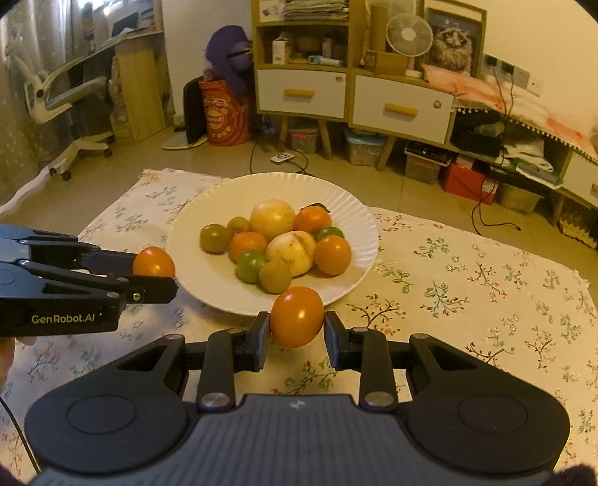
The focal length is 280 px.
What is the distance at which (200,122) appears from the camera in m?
1.238

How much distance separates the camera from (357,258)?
0.251 meters

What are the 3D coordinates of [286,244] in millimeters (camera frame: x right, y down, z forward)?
(-9, -9, 242)

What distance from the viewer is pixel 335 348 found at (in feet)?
0.325

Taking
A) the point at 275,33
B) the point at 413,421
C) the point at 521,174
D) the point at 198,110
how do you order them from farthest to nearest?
the point at 198,110
the point at 275,33
the point at 521,174
the point at 413,421

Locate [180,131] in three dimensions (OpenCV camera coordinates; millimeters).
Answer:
(-723, -760, 1503)

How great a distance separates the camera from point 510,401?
4.5 cm

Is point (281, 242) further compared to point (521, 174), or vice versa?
point (521, 174)

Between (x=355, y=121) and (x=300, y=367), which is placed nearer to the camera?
(x=300, y=367)

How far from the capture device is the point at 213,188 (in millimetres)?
320

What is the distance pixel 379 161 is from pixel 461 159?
1.107ft

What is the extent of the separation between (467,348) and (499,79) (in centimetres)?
118.0

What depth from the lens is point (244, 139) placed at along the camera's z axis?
1.270 m

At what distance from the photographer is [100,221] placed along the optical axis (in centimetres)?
34.6

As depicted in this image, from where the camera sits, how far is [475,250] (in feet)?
0.978

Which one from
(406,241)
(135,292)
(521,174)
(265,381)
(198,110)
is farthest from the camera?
(198,110)

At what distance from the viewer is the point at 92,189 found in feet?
3.595

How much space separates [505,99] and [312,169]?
2.690 ft

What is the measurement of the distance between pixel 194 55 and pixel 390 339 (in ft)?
5.479

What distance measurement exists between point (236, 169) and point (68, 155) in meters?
1.242

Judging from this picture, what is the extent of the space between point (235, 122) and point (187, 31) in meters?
0.699

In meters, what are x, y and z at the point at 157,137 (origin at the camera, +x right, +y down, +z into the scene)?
(-0.881, -0.737, 1.489)

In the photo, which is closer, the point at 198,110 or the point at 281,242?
the point at 281,242
